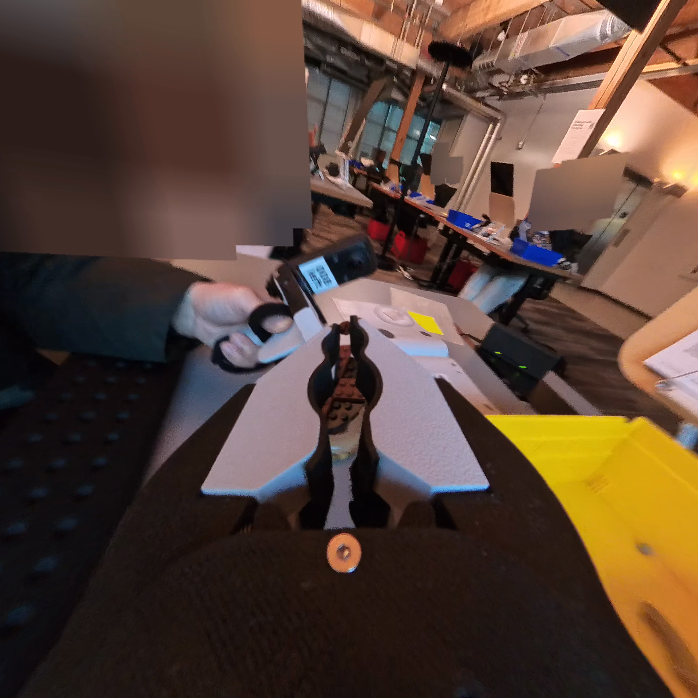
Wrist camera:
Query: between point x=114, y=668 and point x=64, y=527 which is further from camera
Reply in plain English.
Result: Point x=64, y=527 is further away.
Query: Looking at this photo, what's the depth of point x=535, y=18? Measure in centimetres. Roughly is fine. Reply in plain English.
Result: 422 centimetres from the camera.
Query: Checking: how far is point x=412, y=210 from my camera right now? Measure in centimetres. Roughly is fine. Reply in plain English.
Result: Depth: 347 centimetres.
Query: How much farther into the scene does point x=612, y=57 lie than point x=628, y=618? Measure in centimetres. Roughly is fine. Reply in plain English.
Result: 367 centimetres, approximately.
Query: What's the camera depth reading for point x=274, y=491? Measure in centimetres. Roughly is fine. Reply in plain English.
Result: Depth: 6 centimetres.
